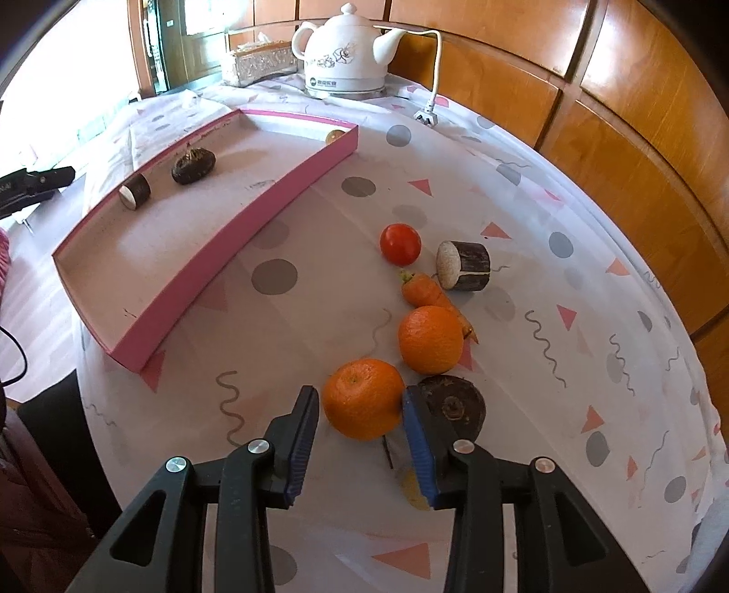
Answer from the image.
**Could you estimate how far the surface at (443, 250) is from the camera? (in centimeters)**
18.5 cm

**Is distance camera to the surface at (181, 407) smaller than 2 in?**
no

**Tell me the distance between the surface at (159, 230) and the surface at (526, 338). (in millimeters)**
313 mm

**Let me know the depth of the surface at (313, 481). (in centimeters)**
12.5 cm

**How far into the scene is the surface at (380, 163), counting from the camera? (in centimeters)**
25.7 cm

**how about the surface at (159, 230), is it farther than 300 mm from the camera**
no

